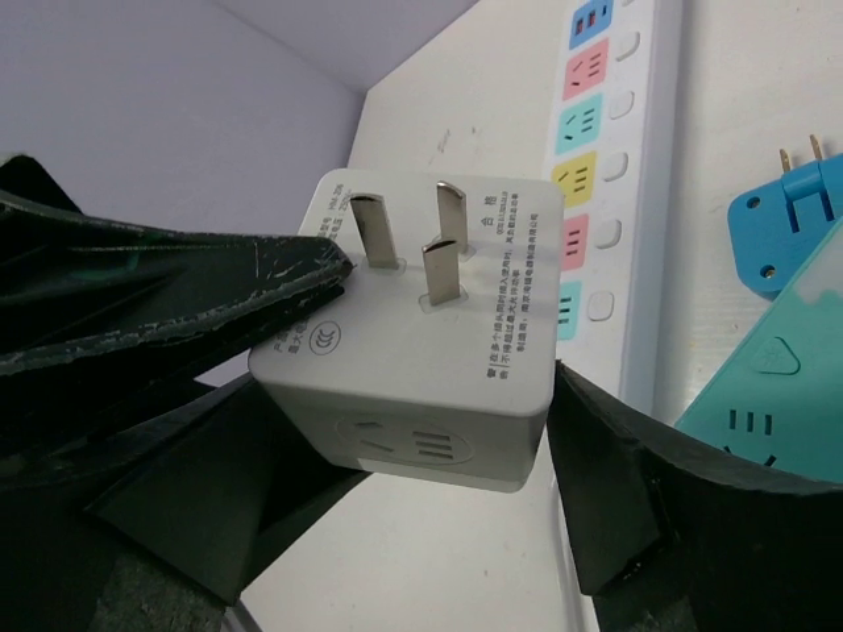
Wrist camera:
Question: How far from the camera would you say the power strip at pixel (610, 137) is in inches?
Answer: Depth: 11.9 inches.

Question: Compute the distance along the gripper's forward axis from the finger tips to the blue plug at pixel (780, 220). Report lengths in inches.
Answer: Looks like 3.8 inches.

Question: How far do I need to slide sideways to line up with the blue plug at pixel (780, 220) in inches?
Answer: Approximately 6.2 inches right.

Question: How far to the left or right of where the gripper is pointing is the power strip at pixel (610, 137) in inches?
Answer: Something like 4.3 inches right.

